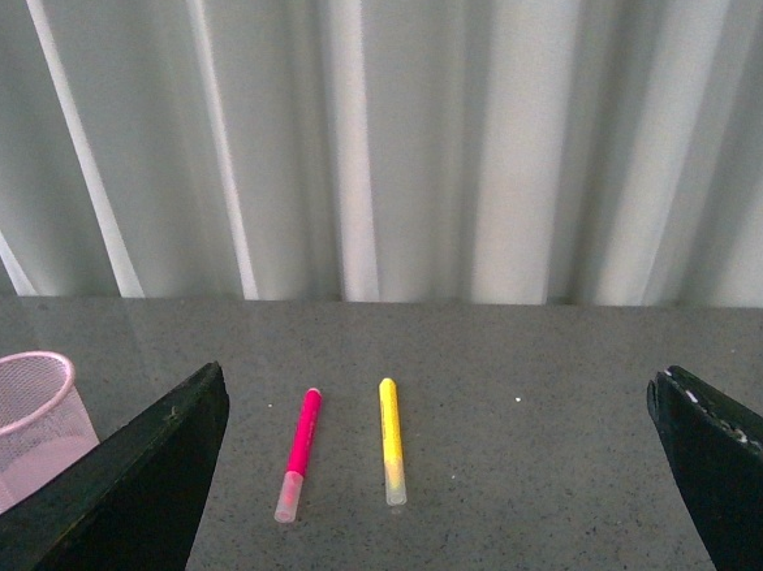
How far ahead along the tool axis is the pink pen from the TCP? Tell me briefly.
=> 218 millimeters in the pointing direction.
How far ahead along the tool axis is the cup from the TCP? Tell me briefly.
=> 159 millimeters in the pointing direction.
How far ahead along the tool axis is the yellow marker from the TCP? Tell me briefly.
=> 233 millimeters in the pointing direction.
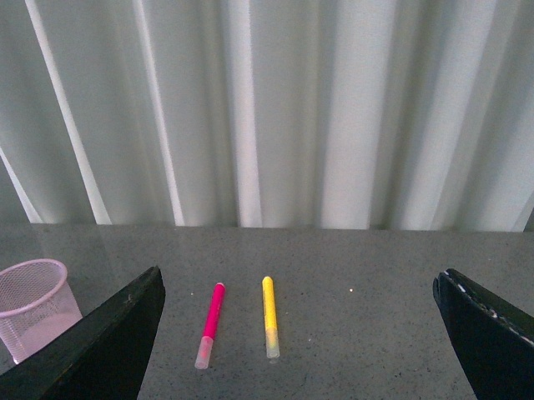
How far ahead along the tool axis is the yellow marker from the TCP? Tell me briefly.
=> 244 millimeters in the pointing direction.
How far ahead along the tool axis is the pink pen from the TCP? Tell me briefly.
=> 212 millimeters in the pointing direction.
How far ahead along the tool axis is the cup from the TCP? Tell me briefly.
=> 161 millimeters in the pointing direction.
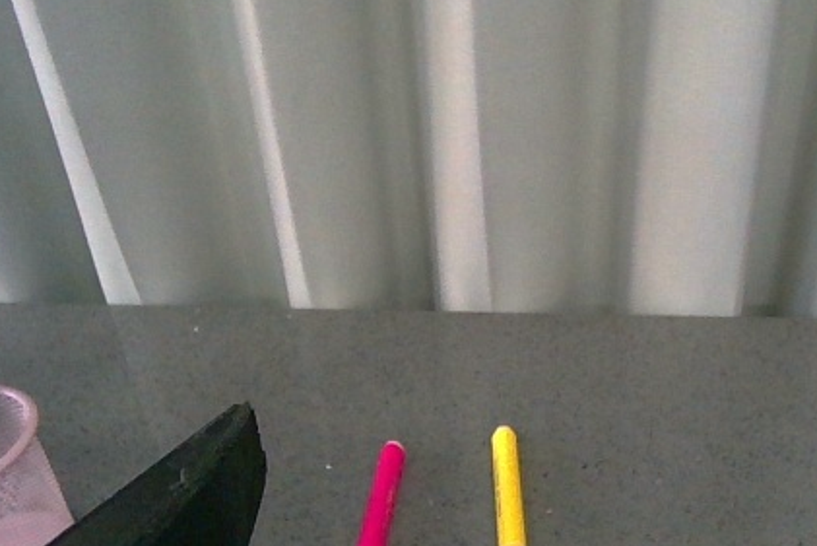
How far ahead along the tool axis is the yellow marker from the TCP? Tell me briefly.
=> 247 millimeters in the pointing direction.
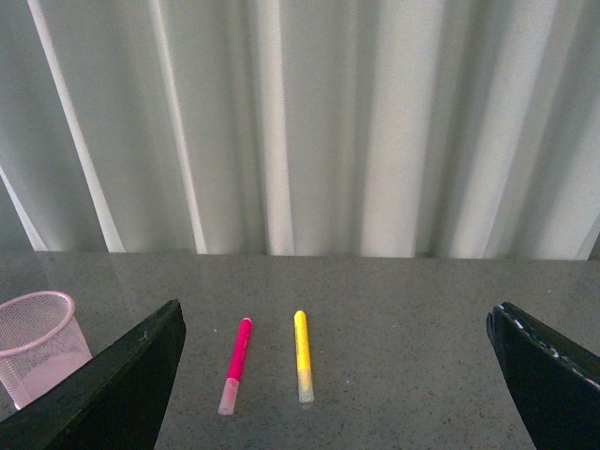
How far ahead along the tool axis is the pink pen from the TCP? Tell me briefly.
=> 216 millimeters in the pointing direction.
